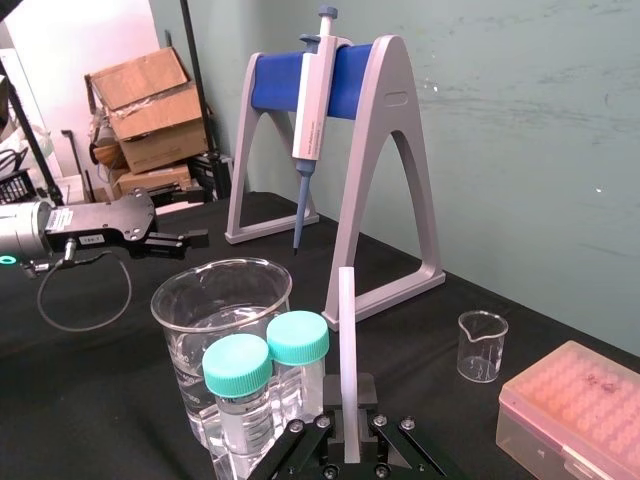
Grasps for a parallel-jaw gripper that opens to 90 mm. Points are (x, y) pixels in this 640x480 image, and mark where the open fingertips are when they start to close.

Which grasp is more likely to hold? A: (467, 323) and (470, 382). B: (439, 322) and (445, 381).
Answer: A

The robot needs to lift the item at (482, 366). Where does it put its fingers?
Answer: [[443, 344], [517, 359]]

